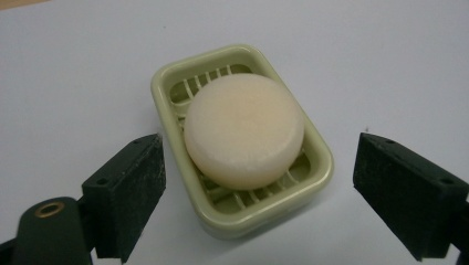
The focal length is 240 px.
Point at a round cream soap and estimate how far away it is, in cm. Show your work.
Location: (245, 123)
Edges: (184, 131), (303, 131)
Size in the image = 303 − 184 = 119 px
Real size ≈ 6.3 cm
Depth = focal length × real size ÷ size in the image = 240 × 6.3 ÷ 119 = 12.7 cm
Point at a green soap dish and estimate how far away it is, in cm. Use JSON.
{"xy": [233, 222], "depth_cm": 12.0}
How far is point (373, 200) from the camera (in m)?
0.09
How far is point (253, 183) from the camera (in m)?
0.12
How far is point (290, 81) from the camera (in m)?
0.21
